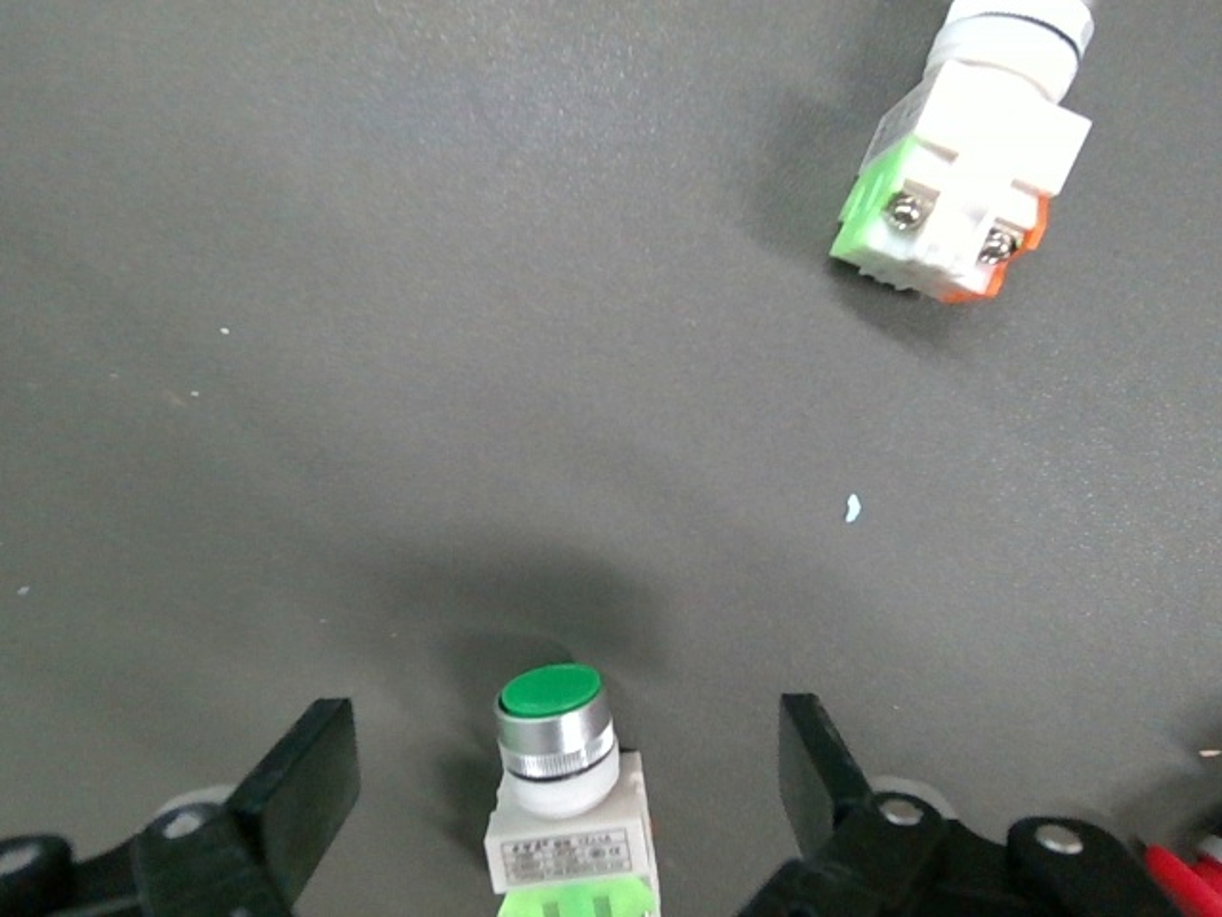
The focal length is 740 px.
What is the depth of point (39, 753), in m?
0.196
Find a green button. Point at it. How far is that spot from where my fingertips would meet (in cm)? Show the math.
Where the fingertips would meet: pixel (570, 746), depth ≈ 16.4 cm
Green button: pixel (554, 688), depth ≈ 17.4 cm
Forward = object depth − fingertip depth = 17.4 − 16.4 = 1.0 cm
Right of the fingertips ≈ -0.4 cm
Down from the fingertips ≈ -1.0 cm
Straight-line distance = √(forward² + right² + down²) = √(1.0² + (-0.4)² + (-1.0)²) = 1.5 cm
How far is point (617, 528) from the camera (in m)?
0.185
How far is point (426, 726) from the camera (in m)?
0.194
